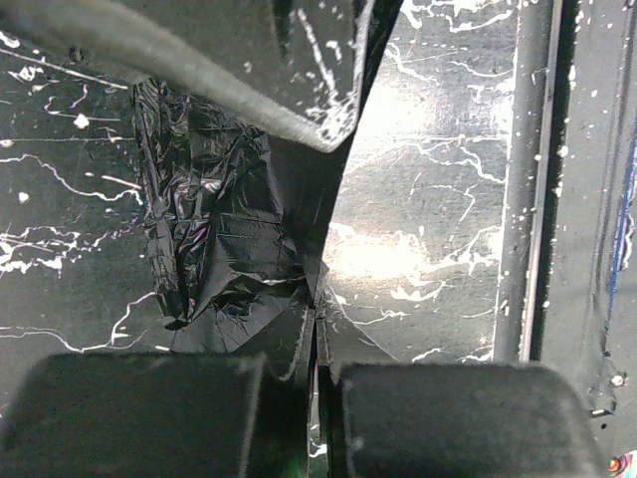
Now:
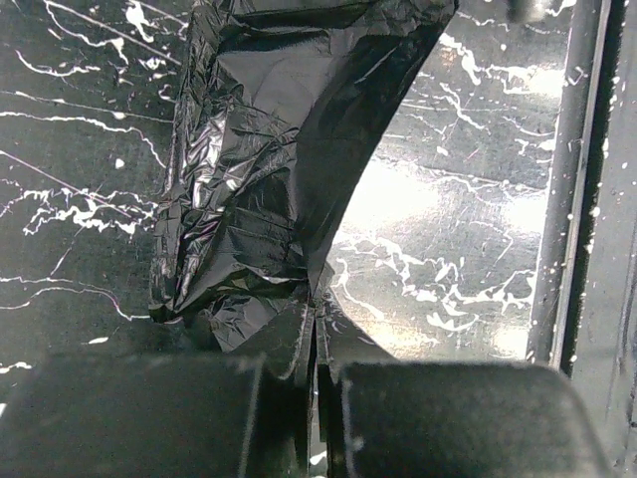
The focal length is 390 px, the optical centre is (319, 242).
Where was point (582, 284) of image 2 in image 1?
[552, 229]
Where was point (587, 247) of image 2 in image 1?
[556, 190]
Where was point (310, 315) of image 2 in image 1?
on the gripper
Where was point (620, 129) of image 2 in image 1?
[588, 53]
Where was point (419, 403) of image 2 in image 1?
on the gripper
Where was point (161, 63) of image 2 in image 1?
[38, 71]
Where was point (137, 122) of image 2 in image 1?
[30, 148]
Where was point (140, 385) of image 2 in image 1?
on the gripper
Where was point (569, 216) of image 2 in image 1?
[537, 157]
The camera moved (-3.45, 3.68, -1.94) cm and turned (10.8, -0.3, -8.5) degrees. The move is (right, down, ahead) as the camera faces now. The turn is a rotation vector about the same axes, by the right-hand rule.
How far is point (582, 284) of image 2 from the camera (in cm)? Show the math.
Same point in image 1: (552, 229)
Lens distortion: small
With the camera's turn undone = (552, 229) rotated by (-10.8, 0.3, 8.5) degrees = (553, 339)
Parallax in y = 339 - 284 = 55 px
Pixels from centre = 339 - 242 = 97 px
Depth = (focal length * move down - pixels from centre * move ahead) / parallax = (390 * 3.68 - 97 * (-1.94)) / 55 = (1435.2 - (-188.18)) / 55 = 1623.38 / 55 = 29.5 cm
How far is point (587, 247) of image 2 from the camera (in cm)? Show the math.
Same point in image 1: (556, 190)
Lens distortion: small
With the camera's turn undone = (556, 190) rotated by (-10.8, 0.3, 8.5) degrees = (559, 299)
Parallax in y = 299 - 247 = 52 px
Pixels from centre = 299 - 242 = 57 px
Depth = (focal length * move down - pixels from centre * move ahead) / parallax = (390 * 3.68 - 57 * (-1.94)) / 52 = (1435.2 - (-110.58)) / 52 = 1545.78 / 52 = 29.7 cm
